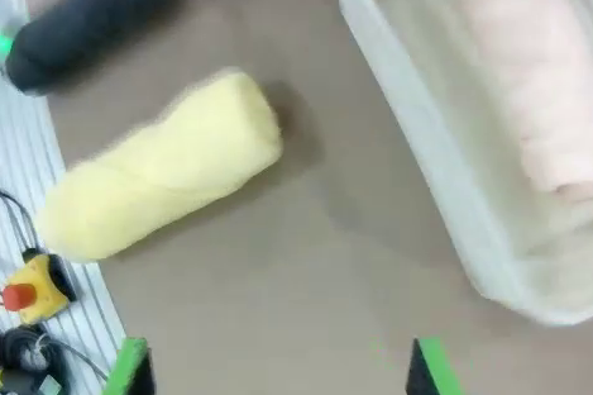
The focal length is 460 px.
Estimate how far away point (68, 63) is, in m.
0.375
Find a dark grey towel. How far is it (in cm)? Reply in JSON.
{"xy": [92, 13], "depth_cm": 34.2}
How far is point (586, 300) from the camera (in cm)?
21.4
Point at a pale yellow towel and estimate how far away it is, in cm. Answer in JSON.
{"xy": [156, 184], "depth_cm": 33.2}
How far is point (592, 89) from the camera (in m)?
0.242
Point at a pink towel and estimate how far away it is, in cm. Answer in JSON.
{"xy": [535, 65], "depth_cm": 25.1}
